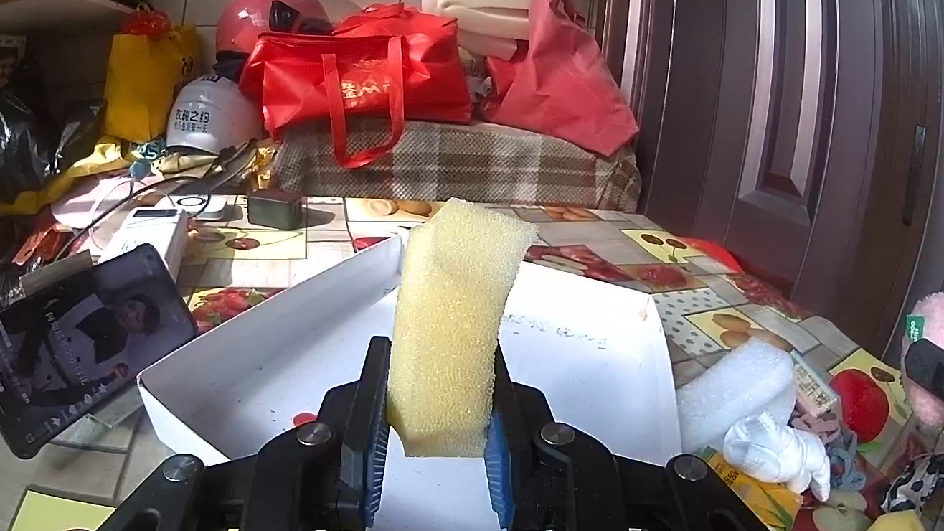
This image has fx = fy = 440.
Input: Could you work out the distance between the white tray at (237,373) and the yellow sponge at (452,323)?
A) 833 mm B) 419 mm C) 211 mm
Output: C)
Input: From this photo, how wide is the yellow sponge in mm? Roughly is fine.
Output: 22 mm
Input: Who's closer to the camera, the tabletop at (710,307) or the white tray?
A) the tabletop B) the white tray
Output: B)
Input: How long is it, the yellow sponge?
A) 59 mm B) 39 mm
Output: A)
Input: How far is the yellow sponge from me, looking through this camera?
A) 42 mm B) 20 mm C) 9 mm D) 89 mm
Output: D)
